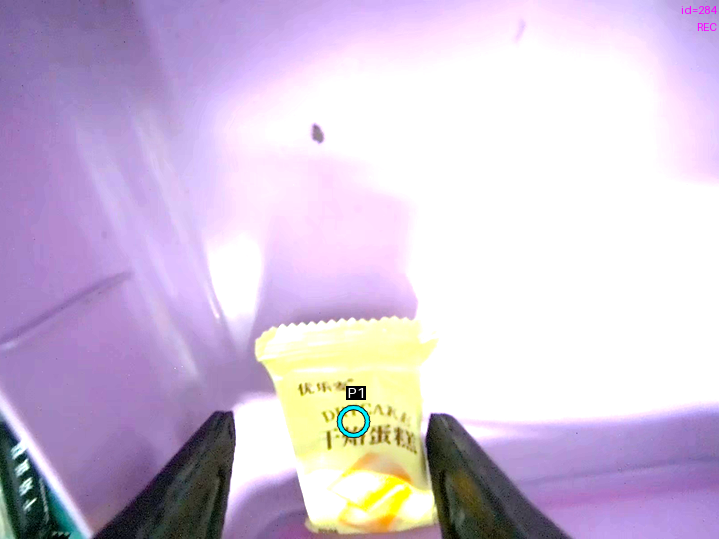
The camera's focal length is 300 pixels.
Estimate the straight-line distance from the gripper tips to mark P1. approximately 0.4 in
